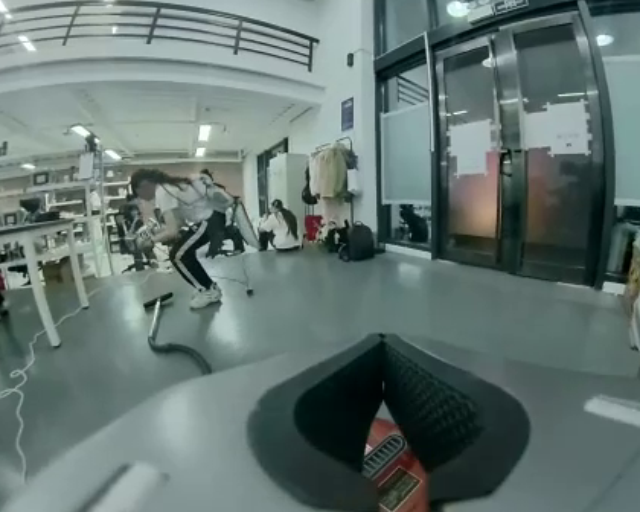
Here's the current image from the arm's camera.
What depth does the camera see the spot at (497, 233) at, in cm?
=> 171.4 centimeters.
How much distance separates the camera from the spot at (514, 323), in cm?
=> 102.3 centimeters.
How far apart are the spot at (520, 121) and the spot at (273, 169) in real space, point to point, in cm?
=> 389.1 centimeters.
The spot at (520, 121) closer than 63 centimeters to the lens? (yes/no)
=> No.
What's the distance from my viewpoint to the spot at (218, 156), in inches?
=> 281.6 inches.
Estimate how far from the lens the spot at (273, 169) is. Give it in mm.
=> 4155 millimeters.
